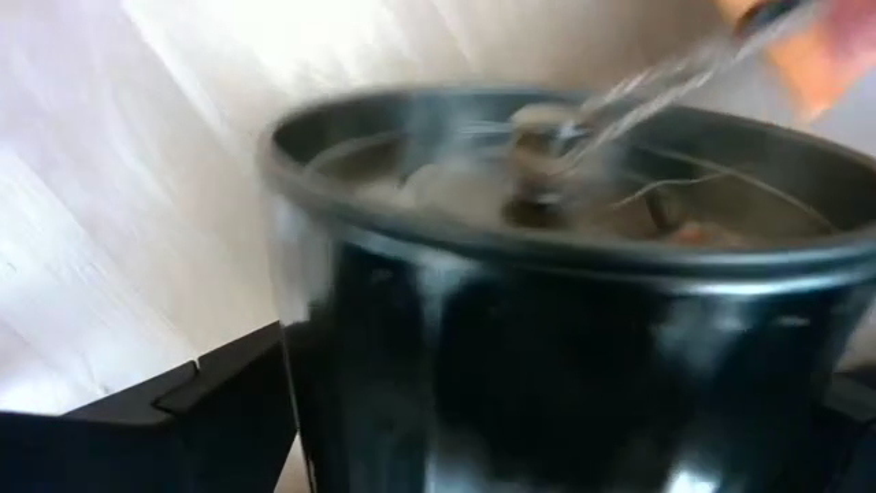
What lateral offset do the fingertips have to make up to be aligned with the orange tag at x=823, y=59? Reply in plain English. Seen from the wrist camera, the orange tag at x=823, y=59 is offset from the fingertips by 70 mm to the right.
